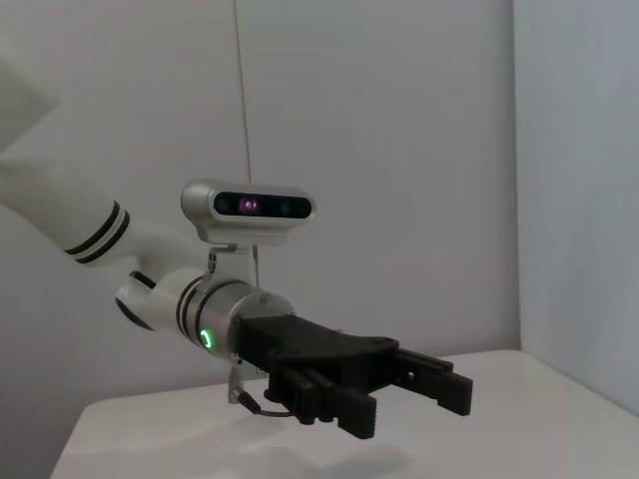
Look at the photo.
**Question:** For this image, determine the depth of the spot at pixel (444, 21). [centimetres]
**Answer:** 77.8

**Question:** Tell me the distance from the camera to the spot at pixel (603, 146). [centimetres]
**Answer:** 66.4

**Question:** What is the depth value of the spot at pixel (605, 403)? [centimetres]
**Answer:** 68.0

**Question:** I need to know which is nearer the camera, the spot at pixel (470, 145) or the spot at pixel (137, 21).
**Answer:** spot at pixel (137, 21)

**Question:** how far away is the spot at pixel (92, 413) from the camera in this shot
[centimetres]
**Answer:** 71.2

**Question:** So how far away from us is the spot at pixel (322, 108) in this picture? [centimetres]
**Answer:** 76.3

